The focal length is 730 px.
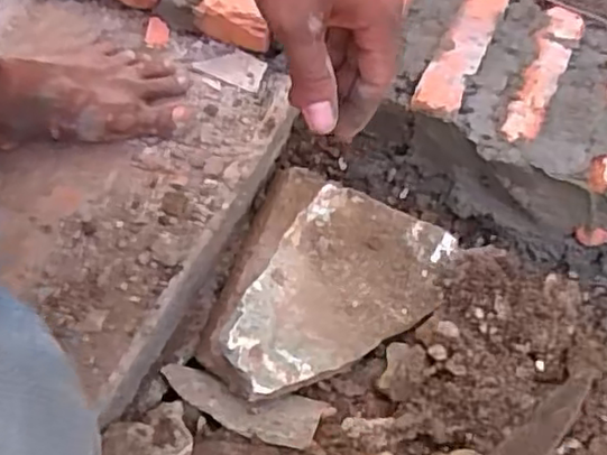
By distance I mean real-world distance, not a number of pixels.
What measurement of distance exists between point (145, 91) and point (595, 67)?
408 millimetres

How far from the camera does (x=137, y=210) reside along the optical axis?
2.108ft

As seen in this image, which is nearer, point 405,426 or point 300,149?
point 405,426

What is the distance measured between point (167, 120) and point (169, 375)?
0.23 meters

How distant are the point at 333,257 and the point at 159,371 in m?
0.19

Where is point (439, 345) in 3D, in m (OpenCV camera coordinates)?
(0.118, 0.102, 0.637)

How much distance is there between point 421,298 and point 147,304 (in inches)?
9.66

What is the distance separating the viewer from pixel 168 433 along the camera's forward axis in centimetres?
60.7

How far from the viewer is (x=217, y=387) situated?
2.137 ft

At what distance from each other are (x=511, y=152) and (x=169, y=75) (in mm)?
318

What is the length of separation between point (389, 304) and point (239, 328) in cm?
13.9

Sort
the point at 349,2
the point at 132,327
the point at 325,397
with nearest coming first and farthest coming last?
1. the point at 349,2
2. the point at 132,327
3. the point at 325,397

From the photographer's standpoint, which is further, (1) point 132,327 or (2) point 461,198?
(2) point 461,198

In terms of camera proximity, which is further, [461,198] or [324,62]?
[461,198]

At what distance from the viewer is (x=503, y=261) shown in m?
0.65

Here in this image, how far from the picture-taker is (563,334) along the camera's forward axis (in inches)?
24.25

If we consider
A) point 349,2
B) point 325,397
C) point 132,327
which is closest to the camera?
point 349,2

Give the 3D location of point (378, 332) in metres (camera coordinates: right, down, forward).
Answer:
(0.067, 0.093, 0.653)

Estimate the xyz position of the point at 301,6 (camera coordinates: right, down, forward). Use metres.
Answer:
(-0.001, -0.105, 0.342)

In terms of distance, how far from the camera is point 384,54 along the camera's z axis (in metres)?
0.38

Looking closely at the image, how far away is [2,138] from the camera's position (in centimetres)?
61.6

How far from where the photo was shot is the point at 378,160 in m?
0.71

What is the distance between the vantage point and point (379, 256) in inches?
25.96
